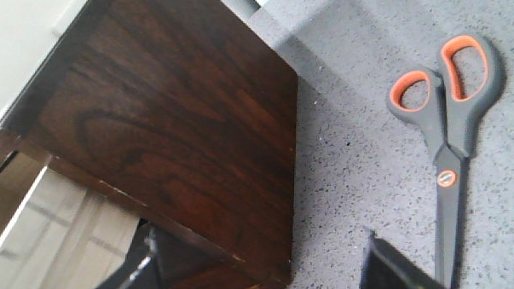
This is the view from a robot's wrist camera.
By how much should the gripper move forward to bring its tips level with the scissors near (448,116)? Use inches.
Roughly 6.4 in.
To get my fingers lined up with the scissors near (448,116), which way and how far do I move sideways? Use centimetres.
Should be 12.1 cm right.
